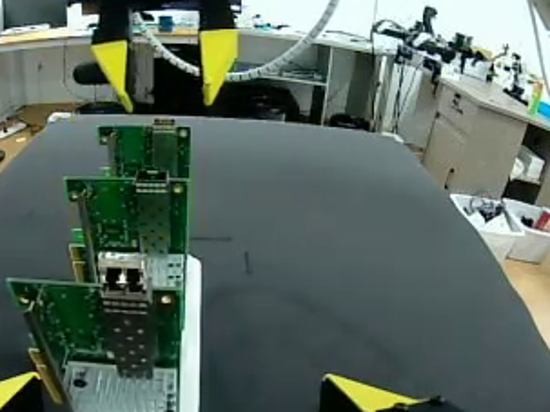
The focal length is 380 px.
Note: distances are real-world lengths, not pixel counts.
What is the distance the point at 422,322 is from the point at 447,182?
6.030 ft

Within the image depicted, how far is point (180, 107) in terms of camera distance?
8.130ft

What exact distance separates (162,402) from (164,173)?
0.110 meters

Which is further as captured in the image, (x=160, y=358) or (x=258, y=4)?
(x=258, y=4)

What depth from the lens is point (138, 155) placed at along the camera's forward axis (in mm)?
251

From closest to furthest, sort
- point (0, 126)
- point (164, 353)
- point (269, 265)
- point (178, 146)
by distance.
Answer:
point (164, 353)
point (178, 146)
point (269, 265)
point (0, 126)

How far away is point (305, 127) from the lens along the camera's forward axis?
720mm

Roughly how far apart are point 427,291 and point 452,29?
10.179 feet

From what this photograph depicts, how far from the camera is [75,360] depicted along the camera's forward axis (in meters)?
0.134

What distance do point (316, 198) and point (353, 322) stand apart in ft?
0.678

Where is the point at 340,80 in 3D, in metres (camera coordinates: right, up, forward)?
(0.536, 0.955, 2.821)

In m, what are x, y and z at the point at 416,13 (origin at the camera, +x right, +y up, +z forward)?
(1.226, 1.534, 2.673)

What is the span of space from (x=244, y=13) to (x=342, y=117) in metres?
1.040

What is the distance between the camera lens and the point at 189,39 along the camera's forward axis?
207.8cm

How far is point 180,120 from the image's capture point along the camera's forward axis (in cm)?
67.7

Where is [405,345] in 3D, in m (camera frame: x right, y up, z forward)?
(0.122, -0.119, 0.313)

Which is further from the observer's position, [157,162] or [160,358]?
[157,162]

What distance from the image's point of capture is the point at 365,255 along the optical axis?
0.415 metres

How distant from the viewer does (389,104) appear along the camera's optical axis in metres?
2.616

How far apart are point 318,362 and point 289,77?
248.2 centimetres

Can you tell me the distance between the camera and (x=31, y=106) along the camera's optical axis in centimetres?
282.2

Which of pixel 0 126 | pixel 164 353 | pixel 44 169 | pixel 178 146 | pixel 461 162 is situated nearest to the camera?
pixel 164 353

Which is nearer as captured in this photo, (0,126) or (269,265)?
(269,265)
